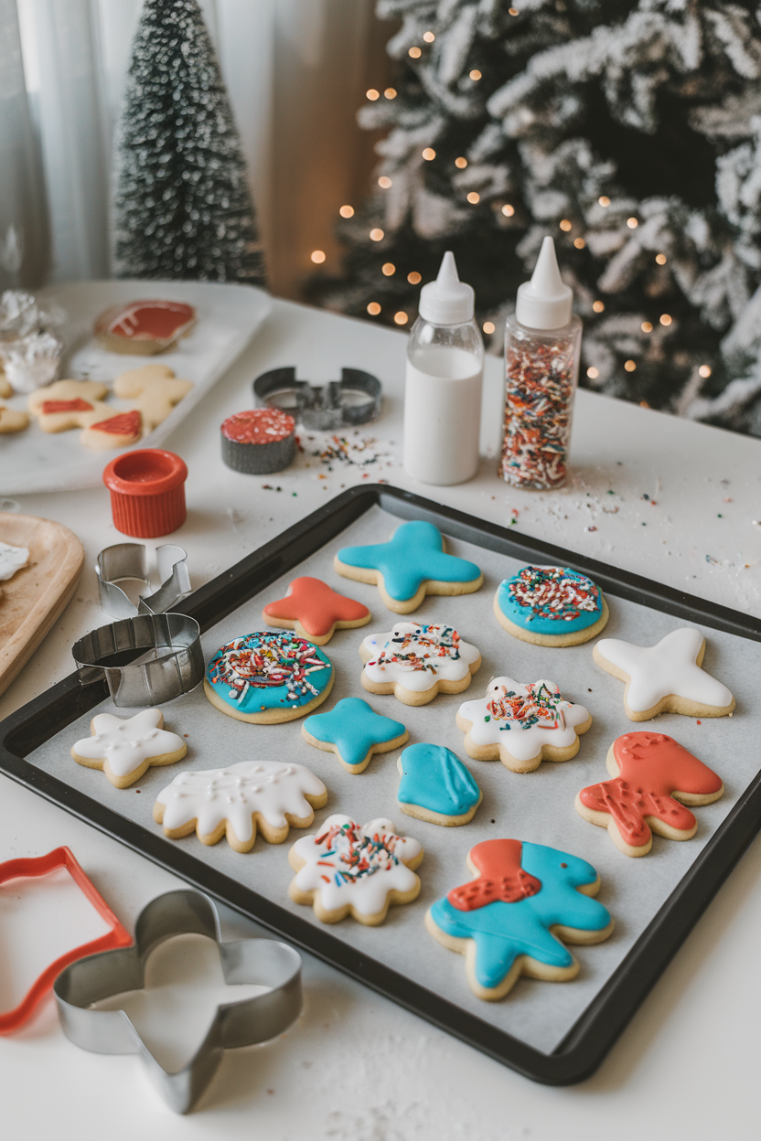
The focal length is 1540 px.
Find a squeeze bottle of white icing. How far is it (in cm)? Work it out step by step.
Position in the image: (444, 383)
Edges: (439, 484), (448, 251)
Span in the image = √((448 − 439)² + (484 − 251)²) = 233 px
Actual span ≈ 14.4 cm
Depth = focal length × actual span ÷ span in the image = 1540 × 14.4 ÷ 233 = 95.2 cm
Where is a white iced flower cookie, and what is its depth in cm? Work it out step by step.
Position in the image: (240, 802)
Edges: (153, 811), (326, 793)
Span in the image = √((326 − 153)² + (811 − 793)²) = 174 px
Actual span ≈ 8.4 cm
Depth = focal length × actual span ÷ span in the image = 1540 × 8.4 ÷ 174 = 74.3 cm
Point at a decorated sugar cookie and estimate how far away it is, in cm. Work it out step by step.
Position in the image: (519, 915)
Edges: (442, 943), (599, 886)
Span in the image = √((599 − 442)² + (943 − 886)²) = 167 px
Actual span ≈ 7.6 cm
Depth = focal length × actual span ÷ span in the image = 1540 × 7.6 ÷ 167 = 70.1 cm
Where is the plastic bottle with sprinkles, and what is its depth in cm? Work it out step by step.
Position in the image: (541, 378)
Edges: (534, 488), (550, 238)
Span in the image = √((550 − 534)² + (488 − 238)²) = 251 px
Actual span ≈ 15.2 cm
Depth = focal length × actual span ÷ span in the image = 1540 × 15.2 ÷ 251 = 93.3 cm
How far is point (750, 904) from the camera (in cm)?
72.2
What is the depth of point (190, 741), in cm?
78.4
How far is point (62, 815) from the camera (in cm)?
75.3
